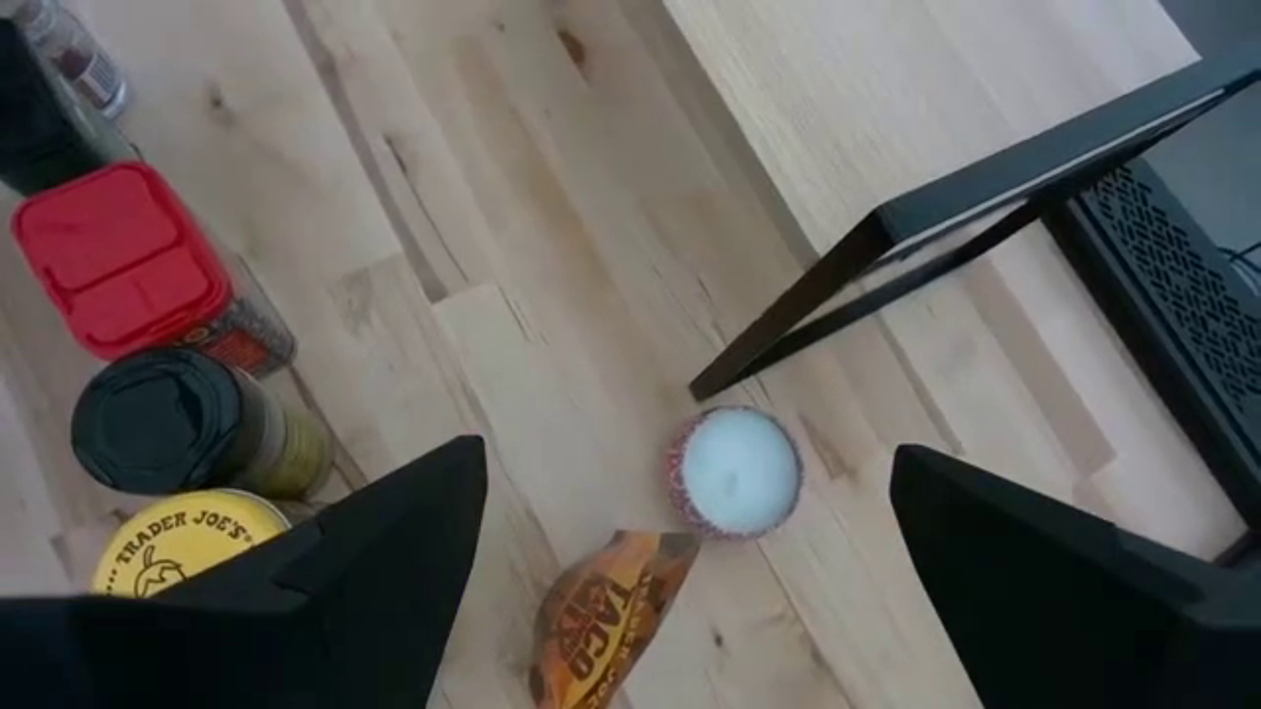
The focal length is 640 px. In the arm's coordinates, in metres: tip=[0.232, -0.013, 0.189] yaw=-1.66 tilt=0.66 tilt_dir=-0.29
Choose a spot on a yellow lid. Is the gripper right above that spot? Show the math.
Yellow lid: at (203, 524)
Where the gripper would land: (593, 516)
Gap right in the image ≈ -0.118 m
Gap up in the image ≈ -0.009 m
Image right, in the arm's axes = (cos(yaw), sin(yaw)) = (cos(-1.66), sin(-1.66)) = (-0.089, -0.996)
Image up, in the arm's axes = (-sin(yaw), cos(yaw)) = (0.996, -0.089)
Move = gap right × image right + gap up × image up = -0.118 × (-0.089, -0.996) + (-0.009) × (0.996, -0.089) = (0.002, 0.118) m
Target = tip + move = (0.232, -0.013) + (0.002, 0.118) = (0.234, 0.105) m
Distance to move = √(0.002² + 0.118²) = 0.118 m
Lined up (within 0.02 m)? 0.118 ≥ 0.02, so no
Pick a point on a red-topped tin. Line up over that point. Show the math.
Red-topped tin: at (146, 292)
Where the gripper would land: (593, 516)
Gap right in the image ≈ -0.161 m
Gap up in the image ≈ 0.068 m
Image right, in the arm's axes = (cos(yaw), sin(yaw)) = (cos(-1.66), sin(-1.66)) = (-0.089, -0.996)
Image up, in the arm's axes = (-sin(yaw), cos(yaw)) = (0.996, -0.089)
Move = gap right × image right + gap up × image up = -0.161 × (-0.089, -0.996) + 0.068 × (0.996, -0.089) = (0.082, 0.154) m
Target = tip + move = (0.232, -0.013) + (0.082, 0.154) = (0.314, 0.141) m
Distance to move = √(0.082² + 0.154²) = 0.174 m
Already lined up (within 0.02 m)? 0.174 ≥ 0.02, so no
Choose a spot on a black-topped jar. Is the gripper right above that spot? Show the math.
Black-topped jar: at (182, 430)
Where the gripper would land: (593, 516)
Gap right in the image ≈ -0.129 m
Gap up in the image ≈ 0.019 m
Image right, in the arm's axes = (cos(yaw), sin(yaw)) = (cos(-1.66), sin(-1.66)) = (-0.089, -0.996)
Image up, in the arm's axes = (-sin(yaw), cos(yaw)) = (0.996, -0.089)
Move = gap right × image right + gap up × image up = -0.129 × (-0.089, -0.996) + 0.019 × (0.996, -0.089) = (0.030, 0.127) m
Target = tip + move = (0.232, -0.013) + (0.030, 0.127) = (0.262, 0.114) m
Distance to move = √(0.030² + 0.127²) = 0.130 m
Lined up (within 0.02 m)? 0.130 ≥ 0.02, so no
